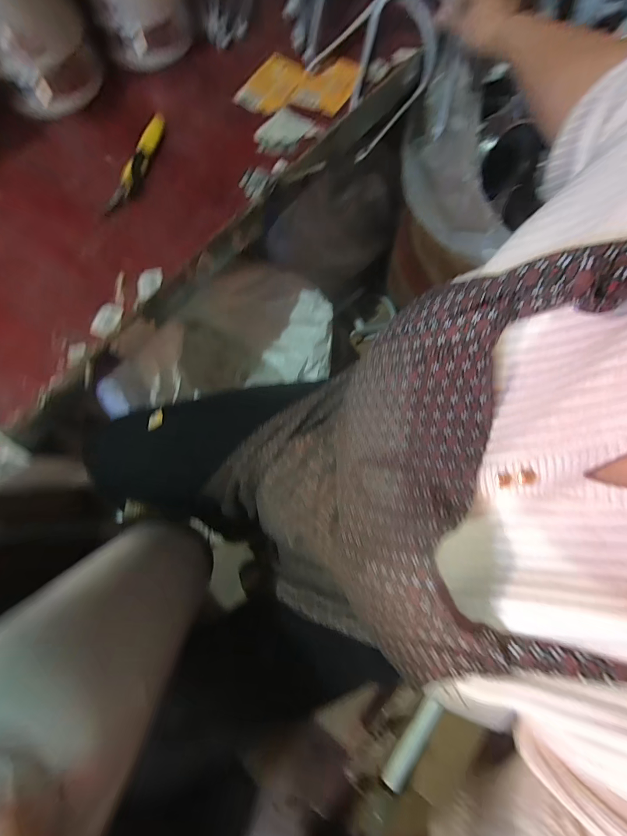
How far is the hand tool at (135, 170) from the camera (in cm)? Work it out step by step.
Opposite edges: (161, 113), (110, 214)
True size across the view ≈ 15.0 cm
Size in pixels = √((161 − 110)² + (214 − 113)²) = 113 px
Focal length ≈ 340 px
Depth = focal length × true size / size in pixels = 340 × 15.0 / 113 = 45.1 cm
